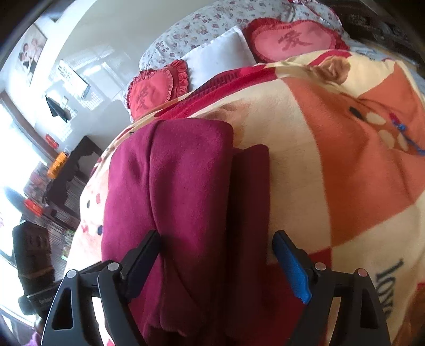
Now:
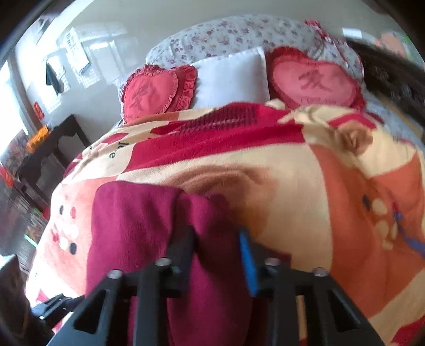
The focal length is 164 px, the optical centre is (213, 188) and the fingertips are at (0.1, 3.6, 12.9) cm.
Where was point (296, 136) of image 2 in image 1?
[269, 77]
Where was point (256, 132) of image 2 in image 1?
[233, 83]
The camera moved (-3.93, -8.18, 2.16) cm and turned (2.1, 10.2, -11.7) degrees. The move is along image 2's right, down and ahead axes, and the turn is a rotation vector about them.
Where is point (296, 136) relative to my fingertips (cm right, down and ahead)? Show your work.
In image 1: (269, 77)
Lens distortion: too large to triangulate
Depth by eye ≈ 22.4 cm
Right of the camera ≈ 12.8 cm
Down from the camera ≈ -8.1 cm
Offset = (right, down, depth) − fingertips = (12.8, -8.1, 22.4) − (0.1, 3.6, 12.9) = (12.7, -11.7, 9.5) cm
Between the fingers? no
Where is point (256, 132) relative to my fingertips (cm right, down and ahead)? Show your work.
In image 1: (233, 83)
Lens distortion: too large to triangulate
Depth by eye ≈ 23.1 cm
Right of the camera ≈ 6.3 cm
Down from the camera ≈ -8.3 cm
Offset = (right, down, depth) − fingertips = (6.3, -8.3, 23.1) − (0.1, 3.6, 12.9) = (6.2, -11.9, 10.2) cm
Between the fingers? no
